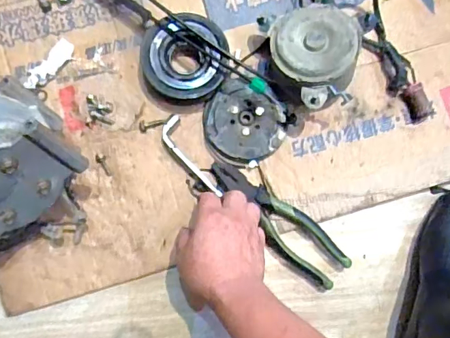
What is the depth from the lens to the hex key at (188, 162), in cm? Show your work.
Edge pixels: (172, 114), (218, 196)
True size parallel to the image plane ≈ 11.4 cm
Size in the image = √((218 - 172)² + (196 - 114)²) = 94 px
Focal length ≈ 460 px
Distance = focal length × true size / size in the image = 460 × 11.4 / 94 = 55.8 cm
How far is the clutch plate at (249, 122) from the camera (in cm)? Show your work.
Edge pixels: (209, 100), (273, 153)
True size parallel to the image plane ≈ 10.3 cm
Size in the image = √((273 - 209)² + (153 - 100)²) = 83 px
Distance = focal length × true size / size in the image = 460 × 10.3 / 83 = 57.1 cm
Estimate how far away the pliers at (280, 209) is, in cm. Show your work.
Edge pixels: (213, 163), (346, 268)
True size parallel to the image plane ≈ 20.1 cm
Size in the image = √((346 - 213)² + (268 - 163)²) = 169 px
Distance = focal length × true size / size in the image = 460 × 20.1 / 169 = 54.7 cm
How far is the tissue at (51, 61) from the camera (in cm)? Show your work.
Edge pixels: (26, 88), (71, 43)
True size parallel to the image plane ≈ 7.9 cm
Size in the image = √((71 - 26)² + (88 - 43)²) = 64 px
Distance = focal length × true size / size in the image = 460 × 7.9 / 64 = 56.8 cm
